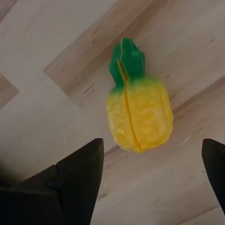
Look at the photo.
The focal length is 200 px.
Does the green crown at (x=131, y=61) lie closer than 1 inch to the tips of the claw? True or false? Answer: False.
